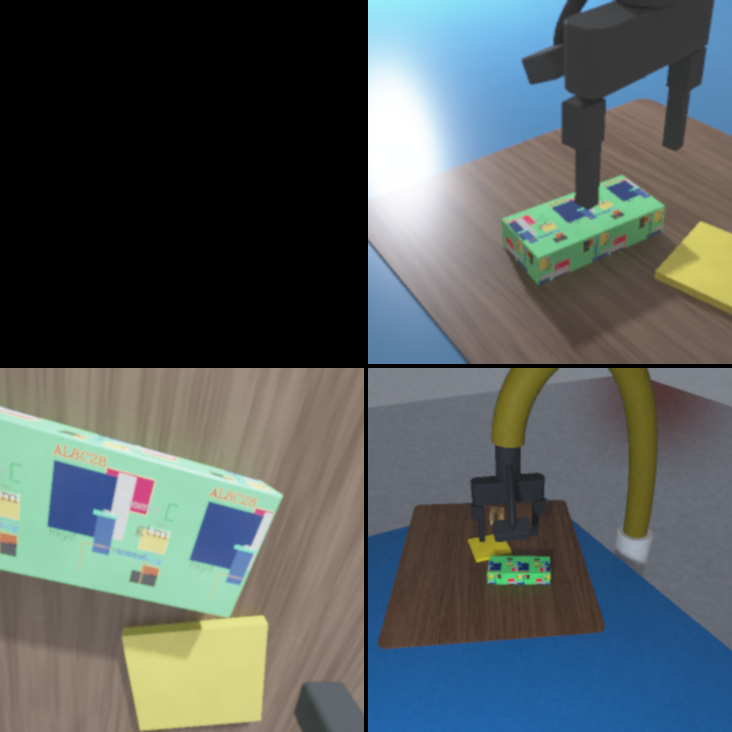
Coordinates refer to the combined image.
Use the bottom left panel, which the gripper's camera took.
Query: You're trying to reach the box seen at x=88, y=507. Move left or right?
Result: Left.
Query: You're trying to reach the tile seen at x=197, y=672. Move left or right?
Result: Right.
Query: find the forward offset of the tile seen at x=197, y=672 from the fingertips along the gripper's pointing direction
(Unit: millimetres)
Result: 73 millimetres.
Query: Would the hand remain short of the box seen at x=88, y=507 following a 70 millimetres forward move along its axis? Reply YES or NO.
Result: NO.
